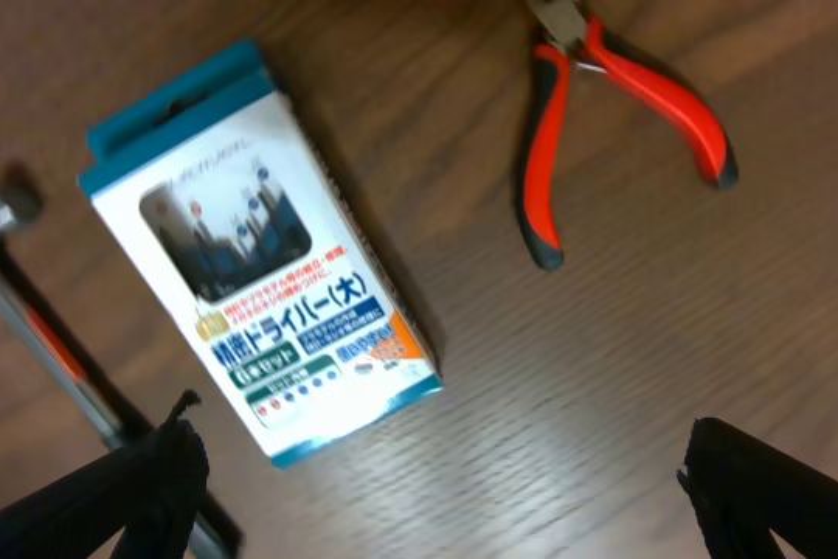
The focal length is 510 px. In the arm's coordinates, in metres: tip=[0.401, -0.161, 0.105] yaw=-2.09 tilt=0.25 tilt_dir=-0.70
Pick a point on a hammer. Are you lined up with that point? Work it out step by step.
Hammer: pixel (5, 210)
Spot straight below the gripper: (429, 311)
Error right in the image ≈ -0.153 m
Error up in the image ≈ 0.043 m
Image right, in the arm's axes = (cos(yaw), sin(yaw)) = (cos(-2.09), sin(-2.09)) = (-0.496, -0.868)
Image up, in the arm's axes = (-sin(yaw), cos(yaw)) = (0.868, -0.496)
Move = error right × image right + error up × image up = -0.153 × (-0.496, -0.868) + 0.043 × (0.868, -0.496) = (0.113, 0.111) m
Target = tip + move = (0.401, -0.161) + (0.113, 0.111) = (0.514, -0.050) m
Distance to move = √(0.113² + 0.111²) = 0.158 m
Lined up (within 0.02 m)? 0.158 ≥ 0.02, so no
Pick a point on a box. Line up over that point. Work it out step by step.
Box: pixel (213, 193)
Spot straight below the gripper: (429, 311)
Error right in the image ≈ -0.079 m
Error up in the image ≈ 0.048 m
Image right, in the arm's axes = (cos(yaw), sin(yaw)) = (cos(-2.09), sin(-2.09)) = (-0.496, -0.868)
Image up, in the arm's axes = (-sin(yaw), cos(yaw)) = (0.868, -0.496)
Move = error right × image right + error up × image up = -0.079 × (-0.496, -0.868) + 0.048 × (0.868, -0.496) = (0.081, 0.045) m
Target = tip + move = (0.401, -0.161) + (0.081, 0.045) = (0.482, -0.116) m
Distance to move = √(0.081² + 0.045²) = 0.093 m
Already lined up (within 0.02 m)? 0.093 ≥ 0.02, so no
